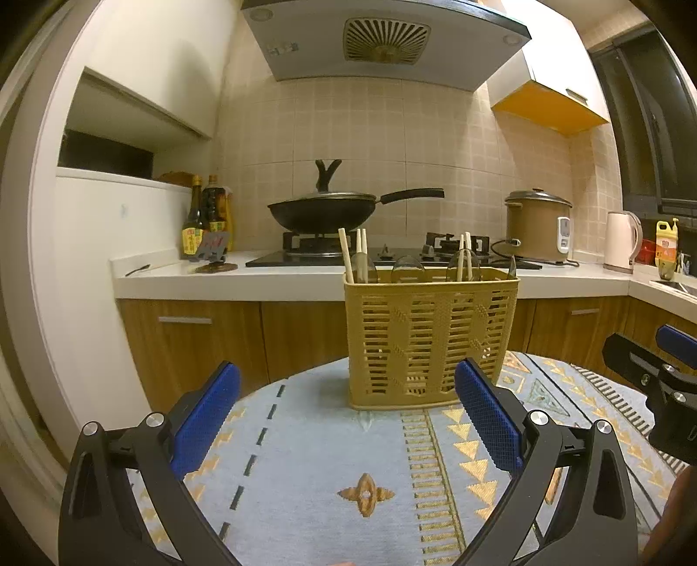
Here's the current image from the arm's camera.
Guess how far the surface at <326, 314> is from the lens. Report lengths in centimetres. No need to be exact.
49 cm
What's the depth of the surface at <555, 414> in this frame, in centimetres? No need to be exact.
21 cm
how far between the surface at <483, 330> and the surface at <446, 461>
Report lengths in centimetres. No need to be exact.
14 cm
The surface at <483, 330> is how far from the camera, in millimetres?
251 mm
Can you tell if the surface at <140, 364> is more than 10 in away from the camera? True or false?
true
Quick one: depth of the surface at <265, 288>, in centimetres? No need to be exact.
47 cm
